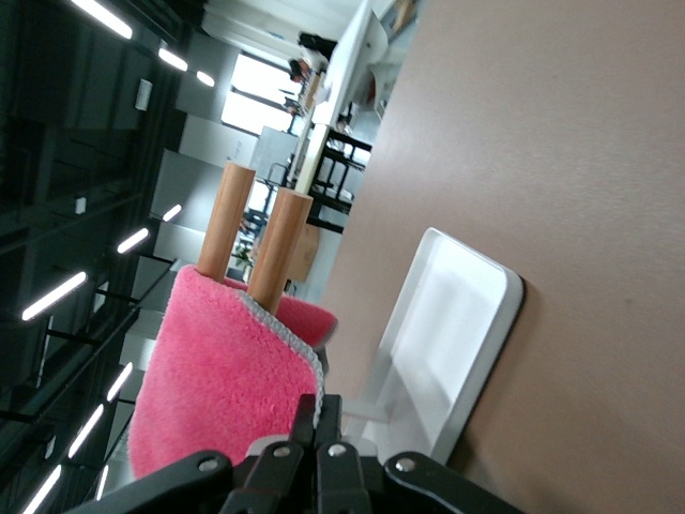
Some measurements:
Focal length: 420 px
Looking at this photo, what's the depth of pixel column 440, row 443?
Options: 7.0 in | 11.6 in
7.0 in
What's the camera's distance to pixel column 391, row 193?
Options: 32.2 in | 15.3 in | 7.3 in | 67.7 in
15.3 in
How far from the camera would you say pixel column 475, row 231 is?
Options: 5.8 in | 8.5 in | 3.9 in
8.5 in
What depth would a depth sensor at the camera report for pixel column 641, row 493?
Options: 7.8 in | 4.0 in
4.0 in
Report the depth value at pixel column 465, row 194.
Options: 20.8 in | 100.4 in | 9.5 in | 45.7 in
9.5 in
